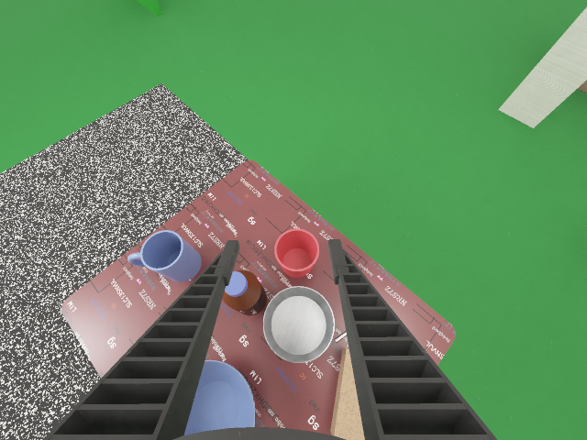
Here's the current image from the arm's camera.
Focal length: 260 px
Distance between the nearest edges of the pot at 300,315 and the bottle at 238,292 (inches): 0.4
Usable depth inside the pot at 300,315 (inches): 1.6
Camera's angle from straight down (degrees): 25
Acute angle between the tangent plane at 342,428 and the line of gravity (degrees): 90
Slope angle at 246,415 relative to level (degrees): 53
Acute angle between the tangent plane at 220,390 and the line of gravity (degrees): 90
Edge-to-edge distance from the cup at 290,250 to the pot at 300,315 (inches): 0.8
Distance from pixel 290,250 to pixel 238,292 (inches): 6.9
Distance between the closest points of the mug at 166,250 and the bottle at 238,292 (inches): 3.3
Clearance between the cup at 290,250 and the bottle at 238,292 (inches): 1.6
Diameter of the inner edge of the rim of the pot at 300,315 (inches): 4.1
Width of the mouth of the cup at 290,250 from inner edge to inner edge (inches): 2.5
